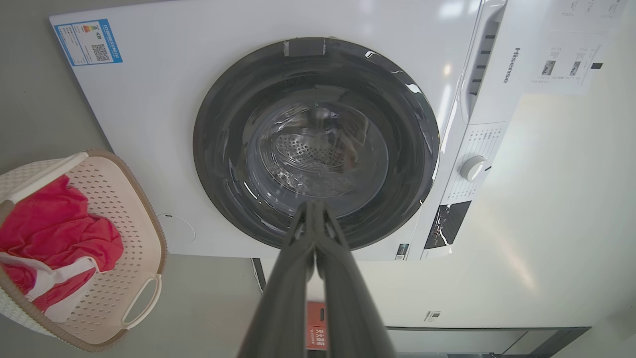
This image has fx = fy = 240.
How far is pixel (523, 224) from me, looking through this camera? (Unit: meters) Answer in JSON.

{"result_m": 1.152}

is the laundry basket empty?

no, there's red and white fabric in it.

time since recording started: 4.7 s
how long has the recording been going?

4.7 s

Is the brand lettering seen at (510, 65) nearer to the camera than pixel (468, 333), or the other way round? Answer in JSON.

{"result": "brand lettering seen at (510, 65)"}

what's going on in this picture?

a gripper is pointed at the round door of a white front-loading washing machine, with a basket of red and white fabric beside it.

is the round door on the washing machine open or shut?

shut

